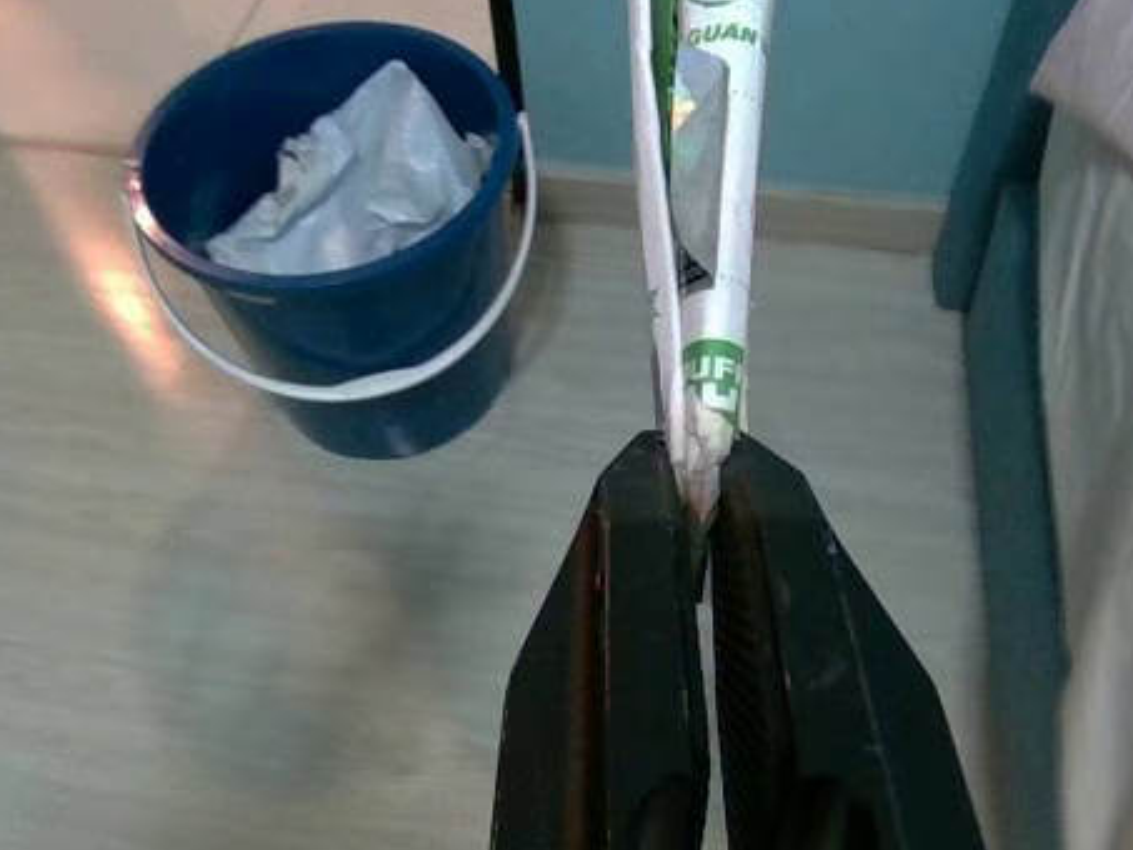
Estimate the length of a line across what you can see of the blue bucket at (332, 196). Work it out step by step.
True size ≈ 36.1 cm
Endpoints: (305, 433), (353, 23)
Size in pixels = √((353 - 305)² + (433 - 23)²) = 413 px
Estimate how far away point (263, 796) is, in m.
0.803
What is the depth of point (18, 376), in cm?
103.1
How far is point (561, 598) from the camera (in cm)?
8.1
